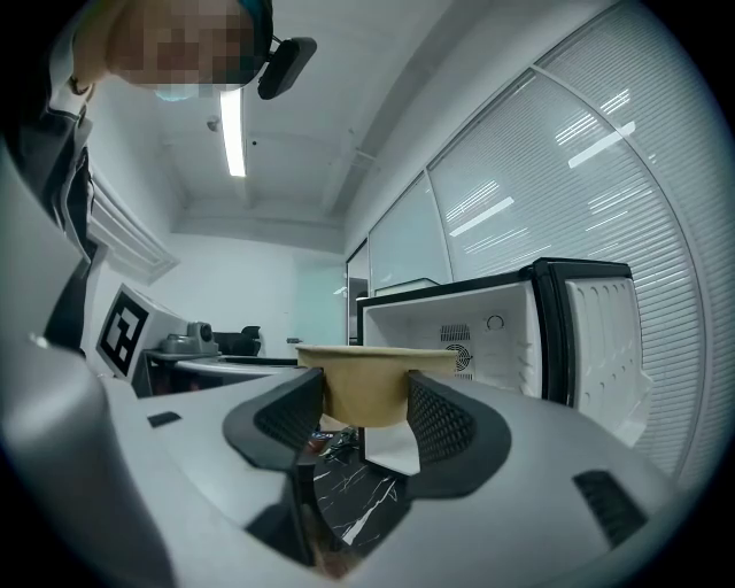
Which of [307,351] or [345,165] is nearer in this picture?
[307,351]

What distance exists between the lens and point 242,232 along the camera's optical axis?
91.86 inches

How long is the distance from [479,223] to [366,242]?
1464 mm

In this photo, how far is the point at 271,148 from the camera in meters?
1.770

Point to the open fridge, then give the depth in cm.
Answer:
(482,345), 43.3 cm

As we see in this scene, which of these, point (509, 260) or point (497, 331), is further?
point (509, 260)

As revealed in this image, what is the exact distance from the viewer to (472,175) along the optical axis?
33.12 inches

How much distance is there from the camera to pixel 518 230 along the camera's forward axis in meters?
0.626

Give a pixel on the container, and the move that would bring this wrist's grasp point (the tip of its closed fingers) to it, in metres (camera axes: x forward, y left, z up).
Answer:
(368, 392), offset (-0.015, -0.007, -0.006)

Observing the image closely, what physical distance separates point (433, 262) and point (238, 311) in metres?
2.442

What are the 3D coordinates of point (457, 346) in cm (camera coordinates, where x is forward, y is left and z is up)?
(47.1, -26.7, -17.0)

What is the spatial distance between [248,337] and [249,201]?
257.0cm

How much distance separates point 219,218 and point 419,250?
10.181ft

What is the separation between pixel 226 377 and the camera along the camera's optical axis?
8.3 centimetres

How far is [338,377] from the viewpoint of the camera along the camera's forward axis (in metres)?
0.095

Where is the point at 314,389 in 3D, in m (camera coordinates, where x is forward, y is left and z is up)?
(0.085, 0.030, -0.055)

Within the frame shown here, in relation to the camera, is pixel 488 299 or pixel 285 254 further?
pixel 285 254

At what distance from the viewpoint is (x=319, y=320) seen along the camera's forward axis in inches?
97.13

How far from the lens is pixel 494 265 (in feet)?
2.432
